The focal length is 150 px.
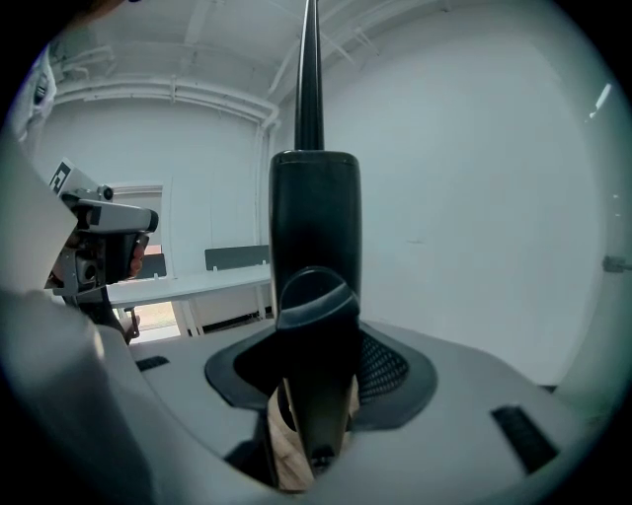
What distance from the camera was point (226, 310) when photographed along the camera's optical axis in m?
1.569

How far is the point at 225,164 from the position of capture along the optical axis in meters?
1.434

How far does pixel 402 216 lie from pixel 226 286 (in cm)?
134.5

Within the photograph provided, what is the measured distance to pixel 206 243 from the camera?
1.408 metres

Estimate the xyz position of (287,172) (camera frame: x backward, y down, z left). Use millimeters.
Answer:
(-72, -41, 16)

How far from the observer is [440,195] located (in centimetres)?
72.7

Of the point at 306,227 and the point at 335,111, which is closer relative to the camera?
the point at 306,227

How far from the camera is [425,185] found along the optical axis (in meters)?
0.789

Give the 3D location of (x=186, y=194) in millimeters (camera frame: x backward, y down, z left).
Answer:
(-1210, -582, 1386)

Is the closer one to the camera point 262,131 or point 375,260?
point 375,260

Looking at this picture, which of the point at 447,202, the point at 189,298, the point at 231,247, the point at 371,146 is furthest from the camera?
the point at 231,247

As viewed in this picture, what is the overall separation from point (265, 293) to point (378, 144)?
6.810 feet

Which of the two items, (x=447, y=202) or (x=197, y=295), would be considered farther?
(x=197, y=295)

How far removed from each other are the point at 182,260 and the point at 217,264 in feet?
1.286

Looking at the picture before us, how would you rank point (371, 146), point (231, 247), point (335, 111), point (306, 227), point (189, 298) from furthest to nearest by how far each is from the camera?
point (231, 247)
point (335, 111)
point (371, 146)
point (189, 298)
point (306, 227)

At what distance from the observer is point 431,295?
0.822 metres

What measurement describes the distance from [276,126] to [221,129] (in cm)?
70.7

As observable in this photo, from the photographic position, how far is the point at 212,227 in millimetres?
1440

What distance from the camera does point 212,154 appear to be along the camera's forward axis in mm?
1316

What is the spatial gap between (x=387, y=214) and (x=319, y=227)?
3.540 ft

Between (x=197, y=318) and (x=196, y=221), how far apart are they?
1.078m

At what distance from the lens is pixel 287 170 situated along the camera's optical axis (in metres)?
0.072

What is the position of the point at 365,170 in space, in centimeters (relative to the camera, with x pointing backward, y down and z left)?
(-107.0, -63.5, -37.9)
